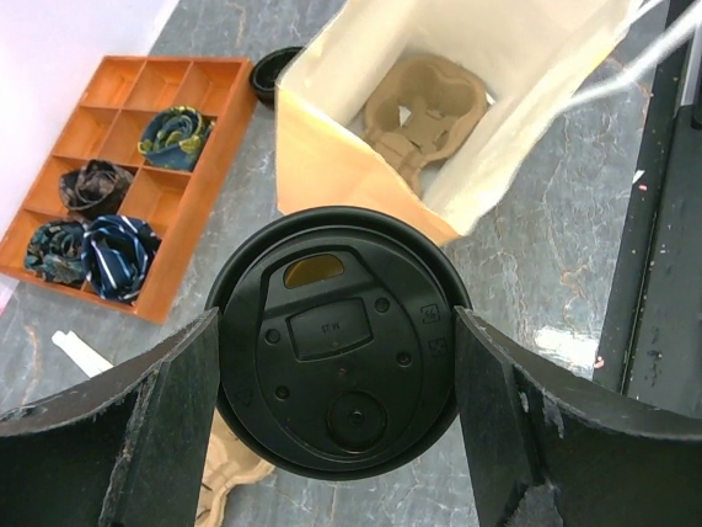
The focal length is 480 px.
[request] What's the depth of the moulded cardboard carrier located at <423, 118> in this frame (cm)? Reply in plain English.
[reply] It's 47.8 centimetres away.
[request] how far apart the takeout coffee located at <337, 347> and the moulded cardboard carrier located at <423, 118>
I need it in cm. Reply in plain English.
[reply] About 38.2 centimetres, straight-line.
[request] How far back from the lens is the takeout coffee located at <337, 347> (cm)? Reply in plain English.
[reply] I'd estimate 14.4 centimetres.
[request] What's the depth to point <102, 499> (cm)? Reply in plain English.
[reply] 7.2 centimetres from the camera.
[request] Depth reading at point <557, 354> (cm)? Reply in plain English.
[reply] Somewhere near 42.3 centimetres.
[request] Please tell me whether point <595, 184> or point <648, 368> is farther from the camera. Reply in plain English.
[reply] My answer is point <595, 184>.
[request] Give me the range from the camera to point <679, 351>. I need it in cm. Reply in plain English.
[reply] Its depth is about 39.5 centimetres.
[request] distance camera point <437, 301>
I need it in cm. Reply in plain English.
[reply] It's 14.3 centimetres away.
